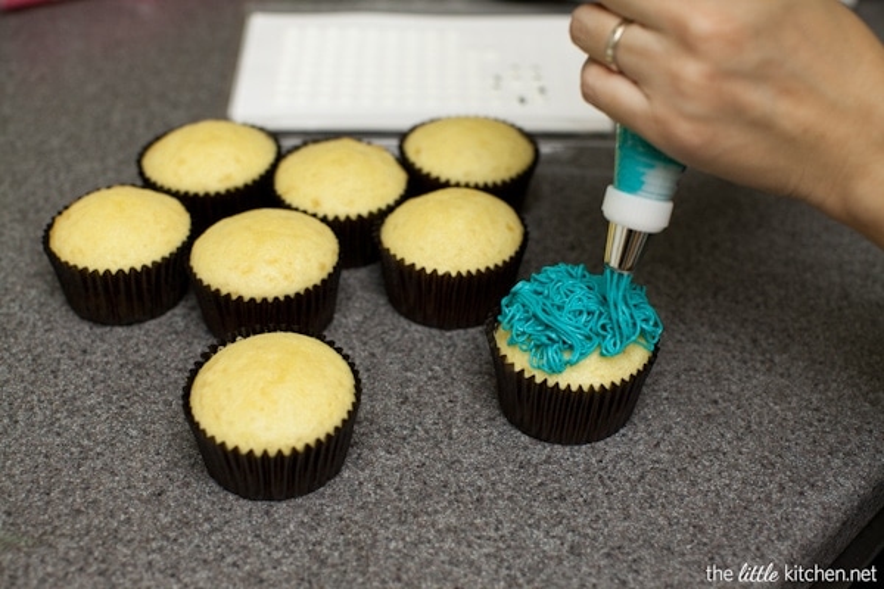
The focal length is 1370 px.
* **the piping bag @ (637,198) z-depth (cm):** 52.6
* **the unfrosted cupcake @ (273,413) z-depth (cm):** 54.1
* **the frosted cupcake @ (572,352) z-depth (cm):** 56.7
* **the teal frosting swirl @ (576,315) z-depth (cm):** 57.0
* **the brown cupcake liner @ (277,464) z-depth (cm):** 53.5
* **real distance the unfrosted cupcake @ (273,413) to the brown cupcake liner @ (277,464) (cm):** 2.1
